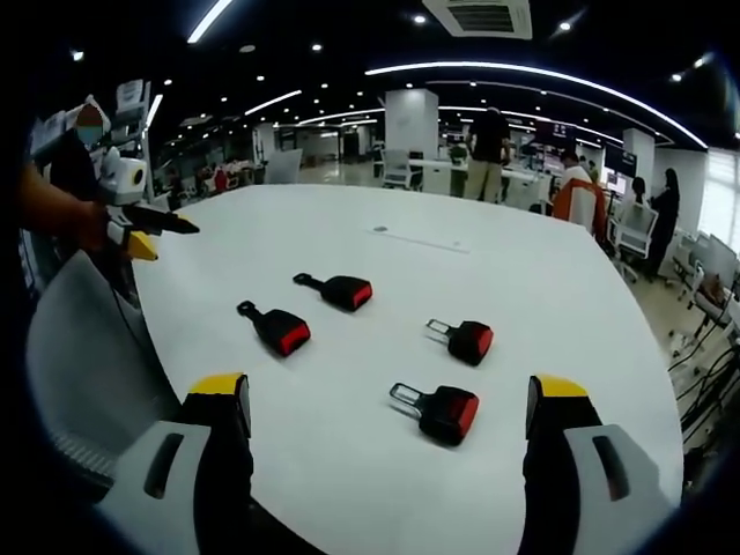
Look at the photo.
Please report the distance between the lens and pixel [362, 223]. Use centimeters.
75.7 cm
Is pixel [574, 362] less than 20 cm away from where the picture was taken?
No
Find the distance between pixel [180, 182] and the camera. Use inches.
165.4 in
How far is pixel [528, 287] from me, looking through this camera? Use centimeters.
41.7 cm
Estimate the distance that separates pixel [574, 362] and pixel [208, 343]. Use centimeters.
52.9 cm
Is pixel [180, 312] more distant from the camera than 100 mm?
Yes
